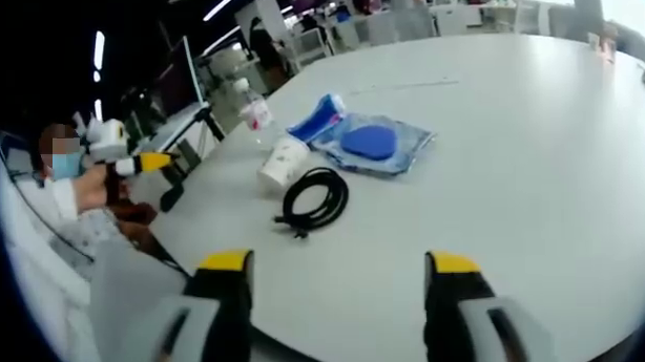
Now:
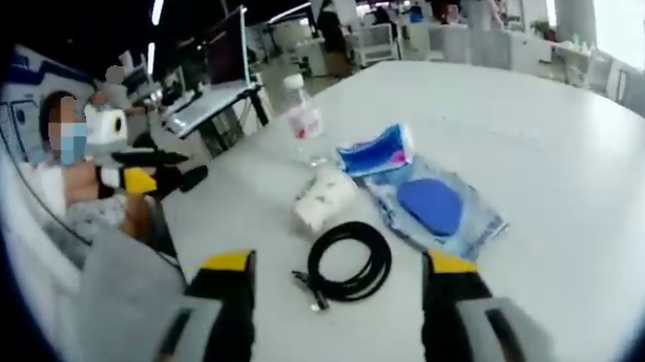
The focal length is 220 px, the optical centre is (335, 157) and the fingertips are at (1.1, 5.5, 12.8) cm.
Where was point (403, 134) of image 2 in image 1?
[335, 100]
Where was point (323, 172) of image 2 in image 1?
[278, 143]
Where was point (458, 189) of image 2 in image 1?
[389, 126]
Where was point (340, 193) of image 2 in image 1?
[295, 152]
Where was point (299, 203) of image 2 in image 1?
[264, 166]
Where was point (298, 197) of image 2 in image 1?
[263, 164]
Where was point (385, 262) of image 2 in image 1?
[342, 191]
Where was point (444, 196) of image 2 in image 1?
[379, 133]
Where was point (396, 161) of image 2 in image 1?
[334, 121]
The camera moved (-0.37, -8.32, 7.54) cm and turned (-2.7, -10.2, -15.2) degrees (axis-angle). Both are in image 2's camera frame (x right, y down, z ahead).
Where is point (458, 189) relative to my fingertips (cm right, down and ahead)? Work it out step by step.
Same point in image 1: (389, 126)
Lens distortion: too large to triangulate
Depth ≈ 28.0 cm
Right of the camera ≈ 17.7 cm
Down from the camera ≈ 4.6 cm
Offset = (right, down, depth) − fingertips = (17.7, 4.6, 28.0) − (1.1, 5.5, 12.8) = (16.6, -0.9, 15.2) cm
Between the fingers? no
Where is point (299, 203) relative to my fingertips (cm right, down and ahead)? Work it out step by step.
Same point in image 1: (264, 166)
Lens distortion: small
Without the rotation = (264, 166) rotated by (2.7, 10.2, 15.2) degrees = (306, 142)
Disparity in y = 142 − 203 = -61 px
Pixels from centre = 142 − 157 = -15 px
Depth = (focal length × move down − pixels from centre × move ahead) / disparity = (220 × (-8.32) − (-15) × 7.54) / (-61) = (-1830.4 − (-113.1)) / (-61) = -1717.3 / (-61) = 28.2 cm
Right of the camera = (x − centre x) × depth / focal length = (299 − 335) × 28.2 / 220 = -4.6 cm
Down from the camera = (y − centre y) × depth / focal length = (203 − 157) × 28.2 / 220 = 5.9 cm
Offset = (right, down, depth) − fingertips = (-4.6, 5.9, 28.2) − (1.1, 5.5, 12.8) = (-5.7, 0.4, 15.4) cm
Between the fingers? no
